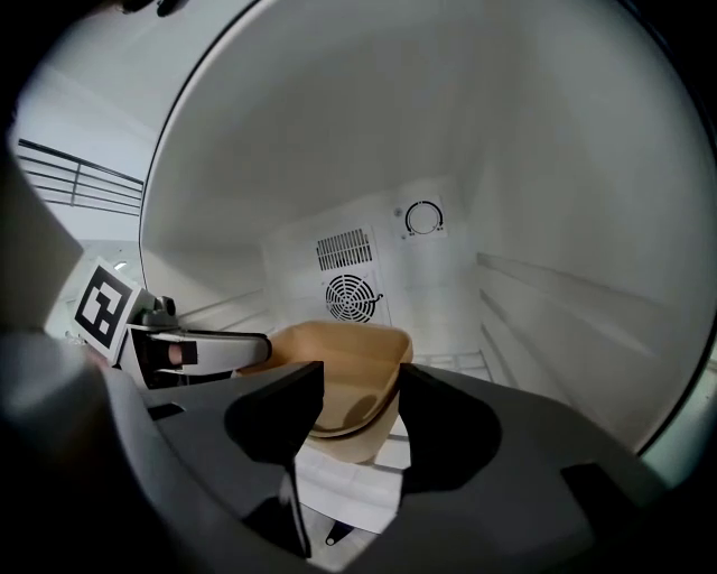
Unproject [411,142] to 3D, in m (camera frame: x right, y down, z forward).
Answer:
(0.043, -0.114, 0.112)

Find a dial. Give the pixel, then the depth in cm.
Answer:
(421, 219), 19.5 cm

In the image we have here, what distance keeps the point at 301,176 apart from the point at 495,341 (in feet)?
0.78

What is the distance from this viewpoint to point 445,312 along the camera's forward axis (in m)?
0.21

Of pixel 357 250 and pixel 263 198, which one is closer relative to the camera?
pixel 263 198

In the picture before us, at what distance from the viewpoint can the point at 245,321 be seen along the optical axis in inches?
10.25

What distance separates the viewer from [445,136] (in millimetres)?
101

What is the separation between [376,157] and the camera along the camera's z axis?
0.429 feet

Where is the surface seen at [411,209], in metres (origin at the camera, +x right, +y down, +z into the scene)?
(0.065, -0.092, 0.196)

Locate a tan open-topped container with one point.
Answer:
[347, 348]

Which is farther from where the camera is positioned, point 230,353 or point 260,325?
point 260,325

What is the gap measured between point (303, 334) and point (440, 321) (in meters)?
0.17

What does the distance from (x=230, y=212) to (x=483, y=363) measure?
370 mm

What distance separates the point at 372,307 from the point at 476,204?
178mm

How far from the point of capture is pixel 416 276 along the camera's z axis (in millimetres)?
213

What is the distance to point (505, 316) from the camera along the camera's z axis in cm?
10.8

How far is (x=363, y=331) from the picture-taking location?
154mm

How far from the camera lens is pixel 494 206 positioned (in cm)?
9.9

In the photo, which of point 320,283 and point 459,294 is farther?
point 320,283
